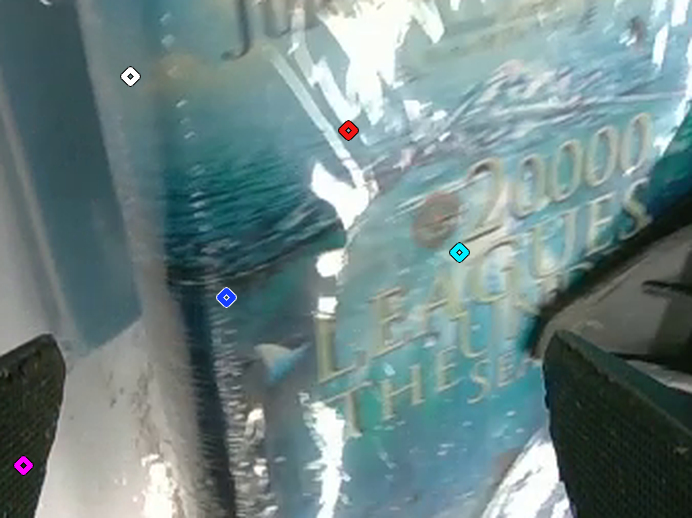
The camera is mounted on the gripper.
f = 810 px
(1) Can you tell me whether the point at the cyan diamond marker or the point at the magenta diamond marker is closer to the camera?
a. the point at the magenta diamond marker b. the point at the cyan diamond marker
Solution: a
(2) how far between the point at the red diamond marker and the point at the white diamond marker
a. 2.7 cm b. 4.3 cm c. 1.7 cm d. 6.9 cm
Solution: b
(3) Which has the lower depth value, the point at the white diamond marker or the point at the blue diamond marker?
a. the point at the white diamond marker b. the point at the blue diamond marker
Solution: a
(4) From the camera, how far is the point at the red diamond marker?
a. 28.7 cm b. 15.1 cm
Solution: b
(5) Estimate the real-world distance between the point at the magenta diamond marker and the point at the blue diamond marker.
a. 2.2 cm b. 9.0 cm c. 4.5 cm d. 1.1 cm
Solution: c
